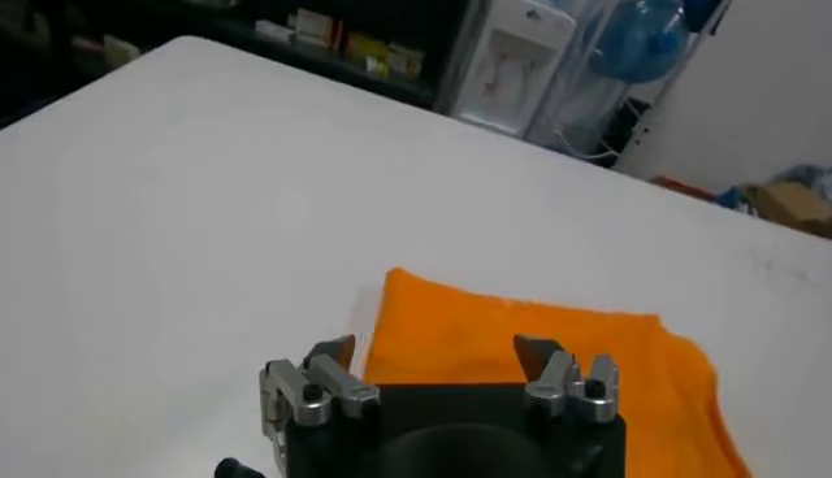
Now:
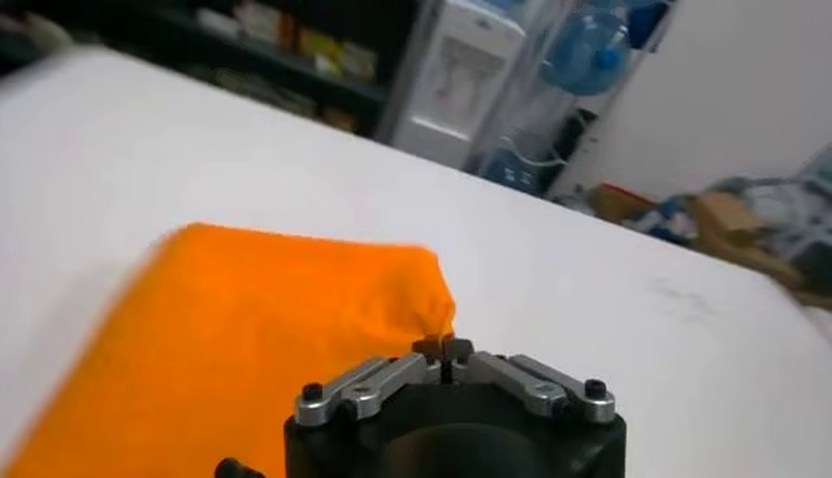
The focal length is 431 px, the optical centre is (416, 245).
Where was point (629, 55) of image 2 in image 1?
[686, 38]
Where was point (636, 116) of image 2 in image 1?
[691, 104]
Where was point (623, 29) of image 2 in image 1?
[680, 11]
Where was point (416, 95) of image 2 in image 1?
[464, 91]
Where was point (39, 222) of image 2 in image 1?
[161, 179]
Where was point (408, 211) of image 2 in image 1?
[489, 180]
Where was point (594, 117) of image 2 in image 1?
[647, 106]
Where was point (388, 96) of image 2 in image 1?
[435, 93]
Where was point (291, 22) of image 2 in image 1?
[341, 26]
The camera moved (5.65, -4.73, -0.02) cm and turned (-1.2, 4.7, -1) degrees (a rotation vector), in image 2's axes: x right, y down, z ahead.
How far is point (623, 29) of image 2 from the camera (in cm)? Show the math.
Same point in image 1: (680, 11)
Lens distortion: small
Without the rotation = (680, 11) rotated by (1.2, -4.7, 1) degrees = (640, 14)
Shift in x = 640 - 623 = 17 px
Pixels from centre = 640 - 416 = 224 px
Depth = (focal length * move right - pixels from centre * move ahead) / shift = (431 * 5.65 - 224 * (-0.02)) / 17 = (2435.15 - (-4.48)) / 17 = 2439.63 / 17 = 143.5 cm
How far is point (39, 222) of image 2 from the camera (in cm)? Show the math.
Same point in image 1: (161, 179)
Lens distortion: small
Without the rotation = (161, 179) rotated by (1.2, -4.7, 1) degrees = (111, 161)
Shift in x = 111 - 39 = 72 px
Pixels from centre = 111 - 416 = -305 px
Depth = (focal length * move right - pixels from centre * move ahead) / shift = (431 * 5.65 - (-305) * (-0.02)) / 72 = (2435.15 - 6.1) / 72 = 2429.05 / 72 = 33.7 cm
